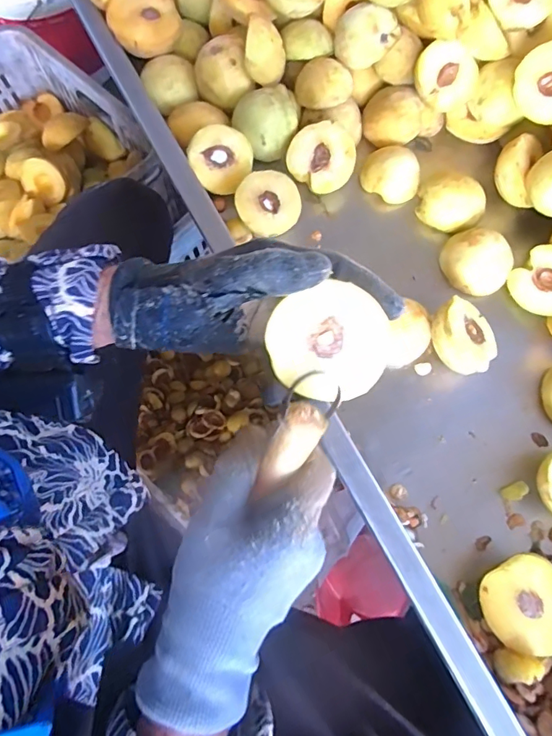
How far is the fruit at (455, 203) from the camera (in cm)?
48.3
